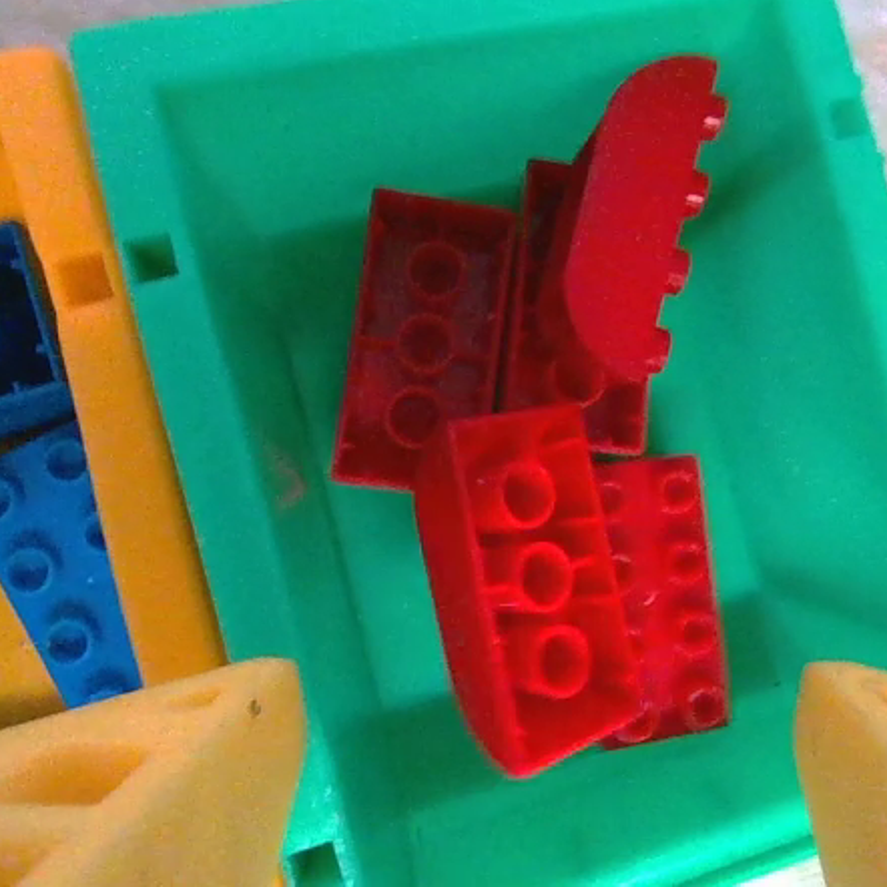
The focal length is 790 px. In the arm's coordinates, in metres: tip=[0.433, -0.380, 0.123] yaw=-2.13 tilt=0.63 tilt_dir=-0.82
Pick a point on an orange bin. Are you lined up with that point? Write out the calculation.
Orange bin: pixel (121, 428)
Where the gripper would land if lowered vertically: (503, 597)
Gap right in the image ≈ -0.057 m
Gap up in the image ≈ 0.028 m
Image right, in the arm's axes = (cos(yaw), sin(yaw)) = (cos(-2.13), sin(-2.13)) = (-0.531, -0.848)
Image up, in the arm's axes = (-sin(yaw), cos(yaw)) = (0.848, -0.531)
Move = gap right × image right + gap up × image up = -0.057 × (-0.531, -0.848) + 0.028 × (0.848, -0.531) = (0.054, 0.033) m
Target = tip + move = (0.433, -0.380) + (0.054, 0.033) = (0.487, -0.347) m
Distance to move = √(0.054² + 0.033²) = 0.063 m
Lined up (within 0.02 m)? 0.063 ≥ 0.02, so no
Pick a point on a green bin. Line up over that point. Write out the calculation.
Green bin: pixel (442, 45)
Where the gripper would land if lowered vertically: (503, 597)
Gap right in the image ≈ -0.014 m
Gap up in the image ≈ 0.088 m
Image right, in the arm's axes = (cos(yaw), sin(yaw)) = (cos(-2.13), sin(-2.13)) = (-0.531, -0.848)
Image up, in the arm's axes = (-sin(yaw), cos(yaw)) = (0.848, -0.531)
Move = gap right × image right + gap up × image up = -0.014 × (-0.531, -0.848) + 0.088 × (0.848, -0.531) = (0.082, -0.035) m
Target = tip + move = (0.433, -0.380) + (0.082, -0.035) = (0.515, -0.415) m
Distance to move = √(0.082² + (-0.035)²) = 0.089 m
Already lined up (within 0.02 m)? 0.089 ≥ 0.02, so no
